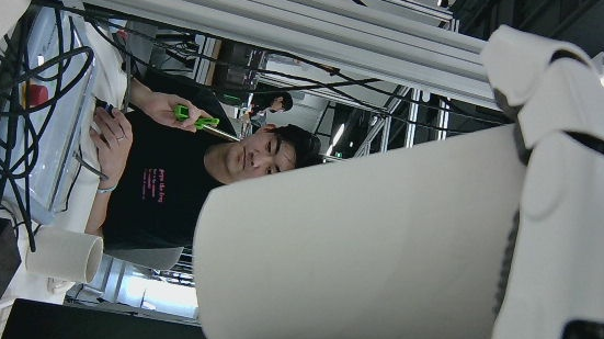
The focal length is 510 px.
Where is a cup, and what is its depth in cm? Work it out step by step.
Location: (65, 255)
Endpoints: (59, 277), (68, 231)
Span in pixels = sqrt((68 - 59)^2 + (277 - 231)^2) = 47 px
Physical span ≈ 7.7 cm
Depth = focal length * physical span / span in pixels = 510 * 7.7 / 47 = 83.6 cm
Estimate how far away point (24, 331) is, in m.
0.568
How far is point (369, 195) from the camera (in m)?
0.113
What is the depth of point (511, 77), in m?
0.097
